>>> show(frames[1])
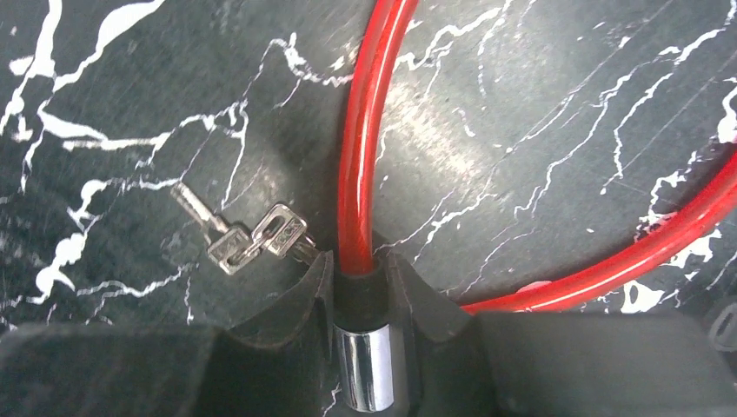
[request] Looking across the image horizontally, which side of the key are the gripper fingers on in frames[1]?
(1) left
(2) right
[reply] 2
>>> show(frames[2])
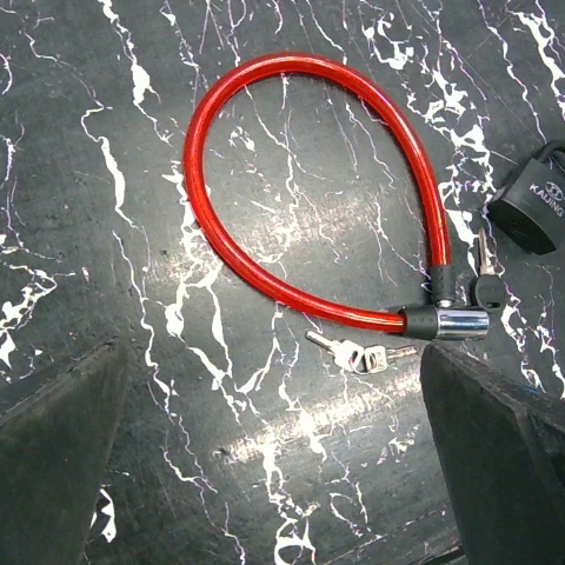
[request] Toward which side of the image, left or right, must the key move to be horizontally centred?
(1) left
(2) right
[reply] 1
